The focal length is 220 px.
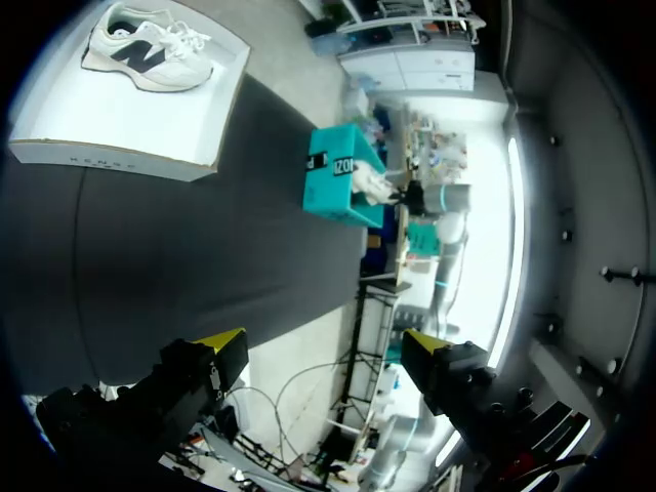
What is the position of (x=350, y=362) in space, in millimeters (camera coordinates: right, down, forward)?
(387, 1938, 3408)

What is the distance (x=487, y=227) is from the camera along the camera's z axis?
2608mm

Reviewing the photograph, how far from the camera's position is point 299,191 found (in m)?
0.645

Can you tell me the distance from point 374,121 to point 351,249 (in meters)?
2.247

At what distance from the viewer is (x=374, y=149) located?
2631 mm

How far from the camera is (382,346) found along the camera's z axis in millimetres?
3354

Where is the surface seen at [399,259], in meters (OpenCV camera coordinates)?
(0.903, 0.112, 2.637)

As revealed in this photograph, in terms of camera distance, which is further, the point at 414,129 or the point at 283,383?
the point at 414,129

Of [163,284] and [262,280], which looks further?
[262,280]

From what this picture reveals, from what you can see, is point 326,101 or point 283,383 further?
point 326,101

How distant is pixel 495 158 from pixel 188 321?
4.040 metres

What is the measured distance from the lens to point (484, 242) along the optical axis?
2.627m

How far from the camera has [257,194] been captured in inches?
19.57

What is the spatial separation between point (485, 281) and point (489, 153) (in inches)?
81.57

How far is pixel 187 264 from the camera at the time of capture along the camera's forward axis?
1.147 ft

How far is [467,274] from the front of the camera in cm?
272.3

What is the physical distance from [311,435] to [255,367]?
2.387 meters

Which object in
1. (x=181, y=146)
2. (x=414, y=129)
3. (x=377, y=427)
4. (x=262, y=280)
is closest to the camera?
(x=181, y=146)

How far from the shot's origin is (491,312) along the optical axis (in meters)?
2.507

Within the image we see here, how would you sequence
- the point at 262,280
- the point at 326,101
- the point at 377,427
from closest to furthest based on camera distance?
the point at 262,280, the point at 326,101, the point at 377,427

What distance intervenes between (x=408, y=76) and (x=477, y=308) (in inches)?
139.03

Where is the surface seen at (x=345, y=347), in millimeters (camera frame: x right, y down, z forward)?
(306, 1635, 3390)

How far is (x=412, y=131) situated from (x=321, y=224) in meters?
2.852
